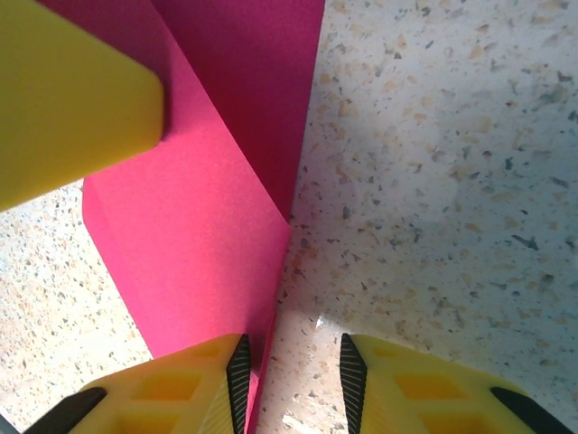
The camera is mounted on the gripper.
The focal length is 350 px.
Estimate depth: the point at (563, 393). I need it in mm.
80mm
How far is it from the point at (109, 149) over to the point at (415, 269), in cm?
7.6cm
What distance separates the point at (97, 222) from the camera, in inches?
5.8in
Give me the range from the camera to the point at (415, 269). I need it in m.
0.090m
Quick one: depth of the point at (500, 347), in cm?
8.4cm
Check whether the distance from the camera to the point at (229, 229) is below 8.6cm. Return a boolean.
False
